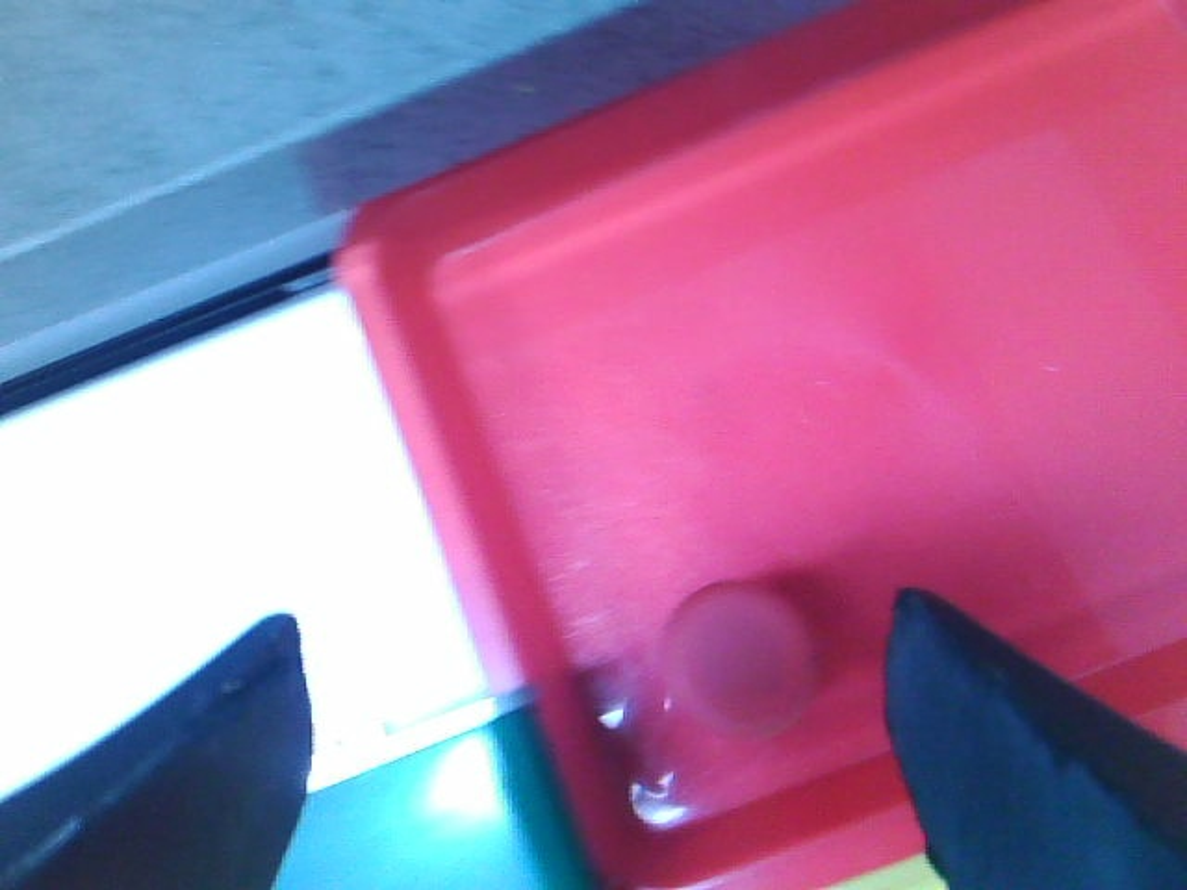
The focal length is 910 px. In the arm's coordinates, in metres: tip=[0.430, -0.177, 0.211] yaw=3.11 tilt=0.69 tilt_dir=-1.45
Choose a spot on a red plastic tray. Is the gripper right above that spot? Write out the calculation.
Red plastic tray: pixel (818, 323)
Going straight down, the gripper lands at: (666, 700)
Error right in the picture ≈ 0.053 m
Error up in the picture ≈ 0.125 m
Picture right, in the arm's axes = (cos(yaw), sin(yaw)) = (cos(3.11), sin(3.11)) = (-1.000, 0.032)
Picture up, in the arm's axes = (-sin(yaw), cos(yaw)) = (-0.032, -1.000)
Move = error right · picture right + error up · picture up = 0.053 · (-1.000, 0.032) + 0.125 · (-0.032, -1.000) = (-0.057, -0.123) m
Target = tip + move = (0.430, -0.177) + (-0.057, -0.123) = (0.373, -0.300) m
Distance to move = √((-0.057)² + (-0.123)²) = 0.136 m
Lined up (within 0.02 m)? 0.136 ≥ 0.02, so no
